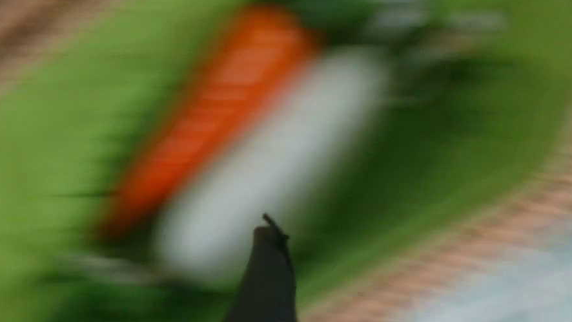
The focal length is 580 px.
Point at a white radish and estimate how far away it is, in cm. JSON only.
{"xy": [265, 178], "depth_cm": 25.8}
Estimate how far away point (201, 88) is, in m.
0.269
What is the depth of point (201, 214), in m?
0.266
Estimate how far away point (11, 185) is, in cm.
25.8
